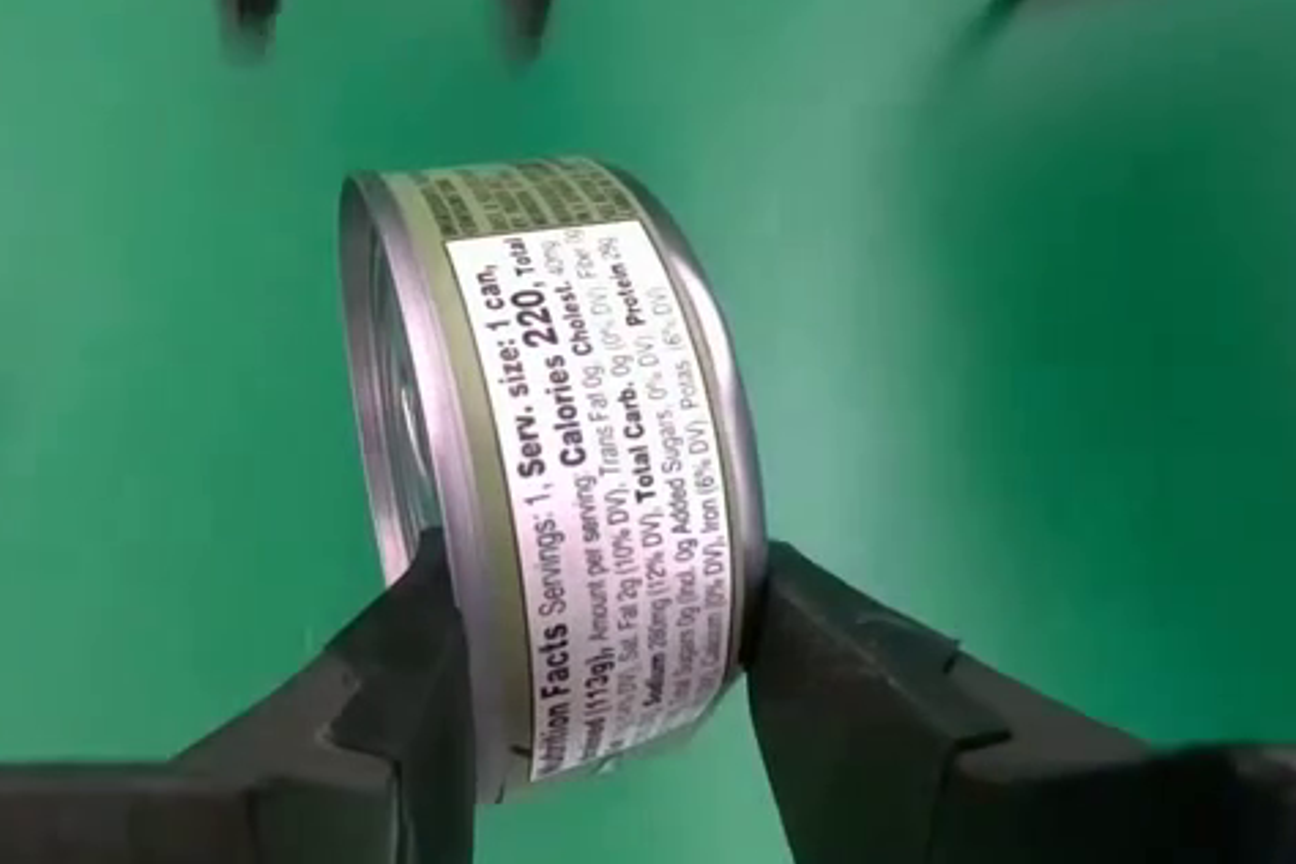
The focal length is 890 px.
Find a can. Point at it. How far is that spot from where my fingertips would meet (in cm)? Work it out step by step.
Where the fingertips would meet: pixel (611, 575), depth ≈ 10.9 cm
Can: pixel (556, 425), depth ≈ 8.9 cm
Forward = object depth − fingertip depth = 8.9 − 10.9 = -2.0 cm
Right of the fingertips ≈ -0.7 cm
Down from the fingertips ≈ -1.9 cm
Total distance = √(forward² + right² + down²) = √((-2.0)² + (-0.7)² + (-1.9)²) = 2.8 cm
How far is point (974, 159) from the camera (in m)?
0.302
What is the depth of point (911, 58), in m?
0.308
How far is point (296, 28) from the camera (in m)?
0.322
